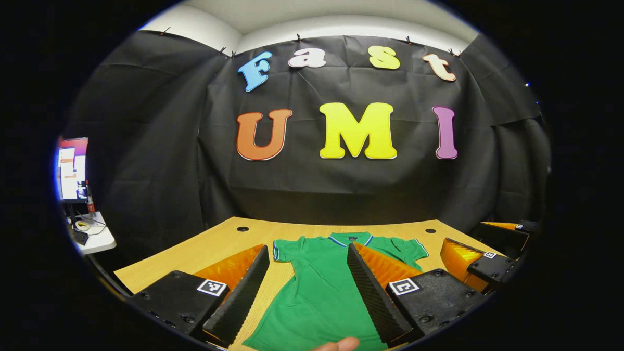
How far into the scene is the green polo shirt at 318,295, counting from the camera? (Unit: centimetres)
about 26.0 centimeters
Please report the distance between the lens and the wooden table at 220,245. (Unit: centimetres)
about 44.7 centimeters
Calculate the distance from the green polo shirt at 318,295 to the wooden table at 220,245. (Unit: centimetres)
about 36.9 centimeters
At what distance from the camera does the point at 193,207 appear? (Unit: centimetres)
about 71.8 centimeters
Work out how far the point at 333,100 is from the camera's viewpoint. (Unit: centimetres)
about 69.8 centimeters
